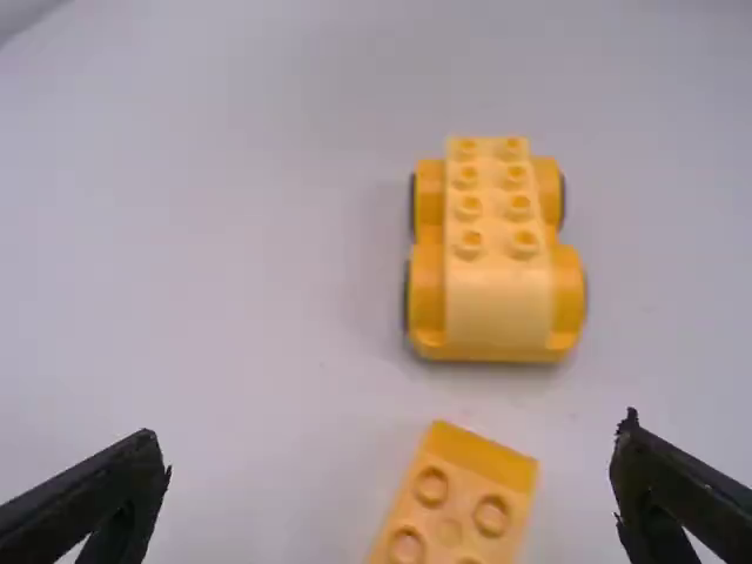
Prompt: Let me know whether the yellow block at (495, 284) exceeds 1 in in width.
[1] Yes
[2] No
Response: 1

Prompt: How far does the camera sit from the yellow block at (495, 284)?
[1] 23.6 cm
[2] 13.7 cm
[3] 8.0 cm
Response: 2

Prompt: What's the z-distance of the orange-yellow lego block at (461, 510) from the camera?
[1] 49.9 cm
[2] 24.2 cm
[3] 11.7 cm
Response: 3

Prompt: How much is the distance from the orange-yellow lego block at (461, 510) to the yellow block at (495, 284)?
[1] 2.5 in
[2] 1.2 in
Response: 1

